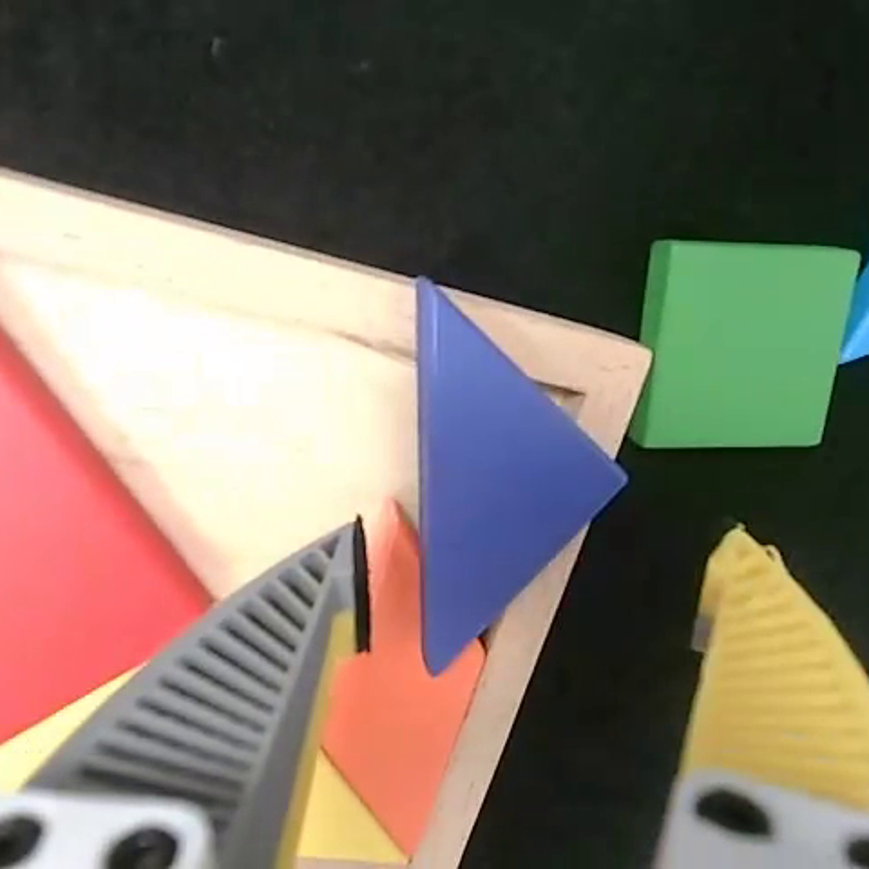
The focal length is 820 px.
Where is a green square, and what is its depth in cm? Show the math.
Pixel: (744, 321)
Edge pixels: (734, 446), (755, 245)
Apparent size = √((755 - 734)² + (446 - 245)²) = 202 px
Real size ≈ 3.5 cm
Distance = focal length · real size / apparent size = 820 · 3.5 / 202 = 14.2 cm
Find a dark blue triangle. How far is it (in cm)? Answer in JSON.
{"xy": [515, 478], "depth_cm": 12.4}
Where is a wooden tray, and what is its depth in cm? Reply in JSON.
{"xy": [136, 306], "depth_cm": 12.9}
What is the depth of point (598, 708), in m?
0.171
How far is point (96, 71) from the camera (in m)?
0.120
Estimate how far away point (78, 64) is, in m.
0.119
